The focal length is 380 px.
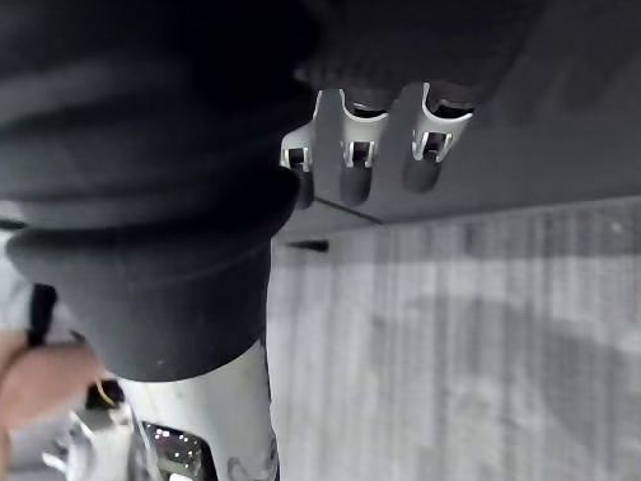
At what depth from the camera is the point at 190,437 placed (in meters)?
0.134

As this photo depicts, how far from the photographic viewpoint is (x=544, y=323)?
59.4 cm

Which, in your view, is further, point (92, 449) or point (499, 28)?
point (92, 449)

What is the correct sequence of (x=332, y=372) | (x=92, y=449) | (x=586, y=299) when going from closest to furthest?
(x=586, y=299) < (x=332, y=372) < (x=92, y=449)

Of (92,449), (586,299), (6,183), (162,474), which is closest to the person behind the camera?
(6,183)

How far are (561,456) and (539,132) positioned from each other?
1.715 ft

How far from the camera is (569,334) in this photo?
57.0 cm

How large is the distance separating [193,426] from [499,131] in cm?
21.6

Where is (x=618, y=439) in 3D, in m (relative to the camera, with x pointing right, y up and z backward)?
(0.392, -0.262, -0.500)

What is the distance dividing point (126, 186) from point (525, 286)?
2.213ft

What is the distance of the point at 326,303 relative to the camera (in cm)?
88.6

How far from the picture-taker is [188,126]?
56mm

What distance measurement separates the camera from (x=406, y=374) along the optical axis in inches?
28.26

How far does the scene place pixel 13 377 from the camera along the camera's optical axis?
24.69 inches

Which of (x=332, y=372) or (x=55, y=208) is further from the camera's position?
(x=332, y=372)

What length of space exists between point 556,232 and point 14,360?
3.064 ft

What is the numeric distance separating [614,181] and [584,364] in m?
0.367

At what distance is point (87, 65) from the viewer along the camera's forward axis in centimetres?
4.8

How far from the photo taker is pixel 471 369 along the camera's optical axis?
64.5cm

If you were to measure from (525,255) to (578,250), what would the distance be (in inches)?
2.74

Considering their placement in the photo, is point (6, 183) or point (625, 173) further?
point (625, 173)

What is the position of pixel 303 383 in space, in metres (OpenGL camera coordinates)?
(-0.040, -0.336, -0.873)

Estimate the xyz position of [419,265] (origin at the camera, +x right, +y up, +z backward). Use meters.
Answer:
(0.191, -0.050, -0.760)
